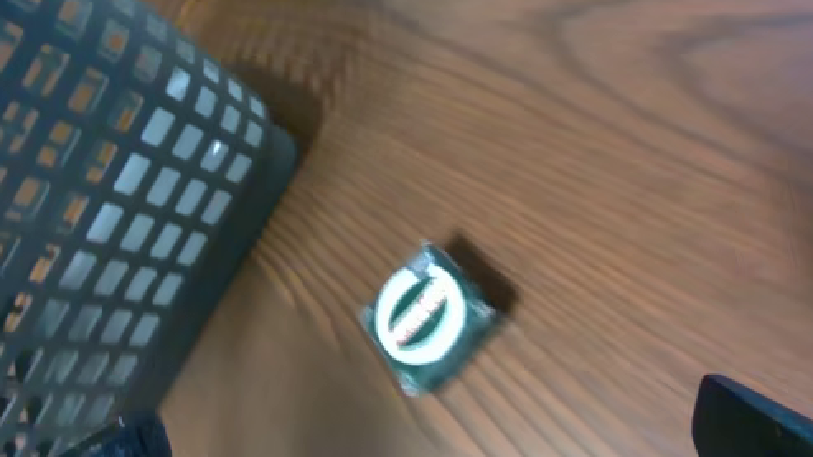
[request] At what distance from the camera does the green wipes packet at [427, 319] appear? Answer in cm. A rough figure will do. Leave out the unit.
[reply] 29
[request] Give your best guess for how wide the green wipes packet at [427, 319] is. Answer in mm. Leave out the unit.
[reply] 64
